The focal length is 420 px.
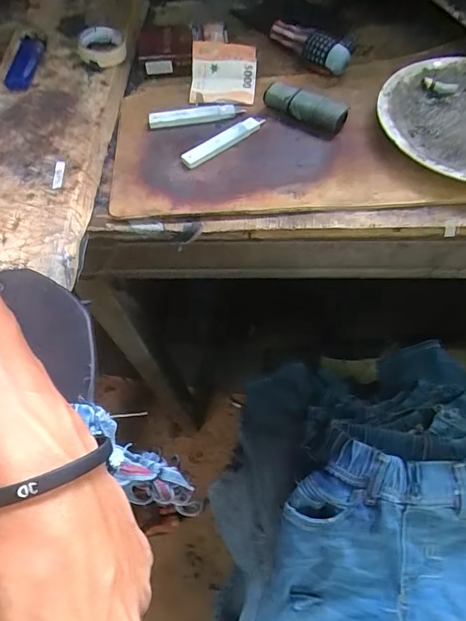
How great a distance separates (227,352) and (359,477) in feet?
2.310

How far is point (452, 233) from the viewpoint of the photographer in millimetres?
356

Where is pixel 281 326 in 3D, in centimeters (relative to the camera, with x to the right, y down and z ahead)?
(12.5, 4.1, 110.2)

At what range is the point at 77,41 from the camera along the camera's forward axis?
440mm

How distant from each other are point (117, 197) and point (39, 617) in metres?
0.302

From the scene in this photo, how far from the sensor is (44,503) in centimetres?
18.9

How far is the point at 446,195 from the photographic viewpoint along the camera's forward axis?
0.359 meters

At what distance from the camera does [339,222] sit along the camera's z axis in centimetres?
35.5

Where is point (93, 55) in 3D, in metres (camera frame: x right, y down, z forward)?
(-0.142, -0.259, 0.429)

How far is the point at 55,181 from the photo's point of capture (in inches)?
14.51

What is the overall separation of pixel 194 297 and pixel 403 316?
0.526m

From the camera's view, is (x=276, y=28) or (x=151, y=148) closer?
(x=151, y=148)

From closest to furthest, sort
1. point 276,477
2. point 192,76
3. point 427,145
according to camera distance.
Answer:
point 427,145 → point 192,76 → point 276,477

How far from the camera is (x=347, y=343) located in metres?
1.112

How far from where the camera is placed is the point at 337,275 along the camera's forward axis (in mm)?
435

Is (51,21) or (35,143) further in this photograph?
(51,21)

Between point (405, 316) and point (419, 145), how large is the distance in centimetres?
74.5

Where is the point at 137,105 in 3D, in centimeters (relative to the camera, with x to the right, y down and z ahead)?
(-9.5, -20.5, 42.2)

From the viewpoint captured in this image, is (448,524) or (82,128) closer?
(82,128)

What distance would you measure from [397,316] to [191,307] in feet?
1.711

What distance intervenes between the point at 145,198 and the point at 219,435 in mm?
805

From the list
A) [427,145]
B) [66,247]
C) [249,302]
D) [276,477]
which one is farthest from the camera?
[249,302]

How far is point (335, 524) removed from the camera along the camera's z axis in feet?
1.492
